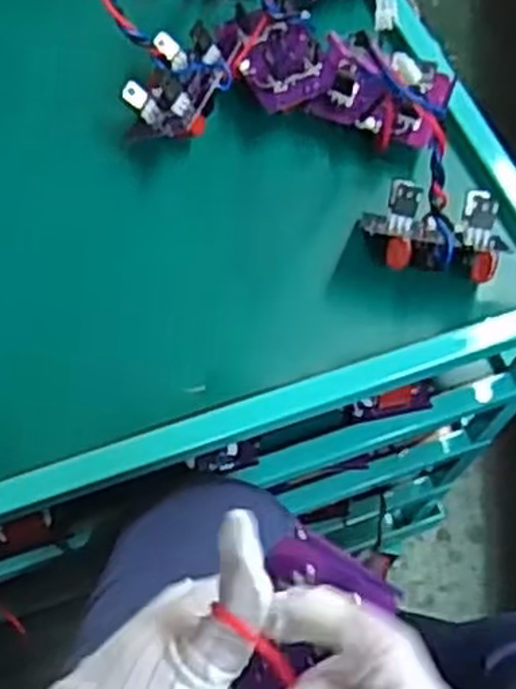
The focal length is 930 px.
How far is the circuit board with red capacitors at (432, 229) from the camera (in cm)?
64.1
